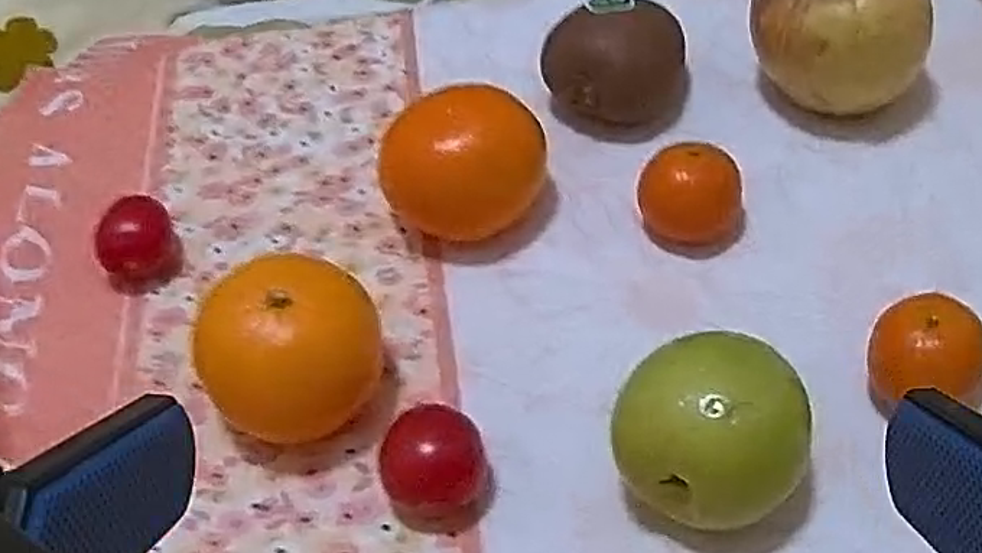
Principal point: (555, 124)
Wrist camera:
Question: Along the camera axes (x right, y down, z forward), how far is the brown kiwi from the camera in each direction? Give signed values in mm.
Answer: (29, -39, 405)

Question: Give three numbers, x, y, z, in mm: the position of the green apple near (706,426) relative to the camera, with axes x right, y down, z forward.
Answer: (42, 68, 269)

